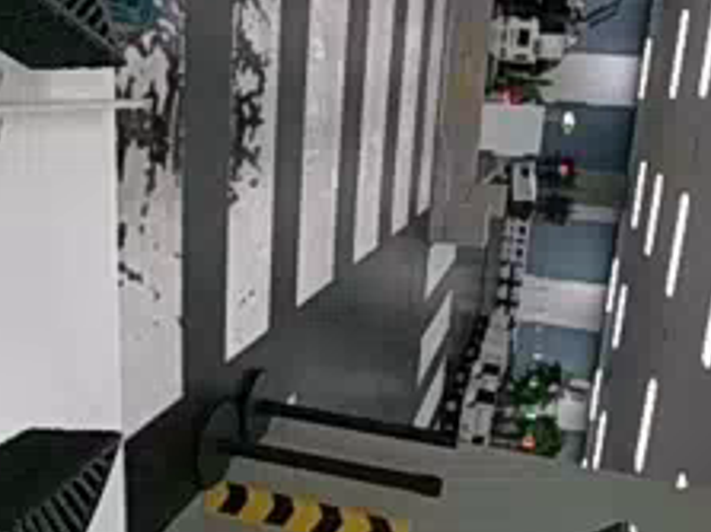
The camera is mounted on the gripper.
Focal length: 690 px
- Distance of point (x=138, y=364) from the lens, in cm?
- 212.5 cm
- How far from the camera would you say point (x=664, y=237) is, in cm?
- 907.2 cm
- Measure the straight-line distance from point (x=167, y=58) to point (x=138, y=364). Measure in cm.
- 92.5 cm
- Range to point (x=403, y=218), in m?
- 5.464 m
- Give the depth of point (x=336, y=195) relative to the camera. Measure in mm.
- 3779 mm
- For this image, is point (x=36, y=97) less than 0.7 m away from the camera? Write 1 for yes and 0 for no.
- 1
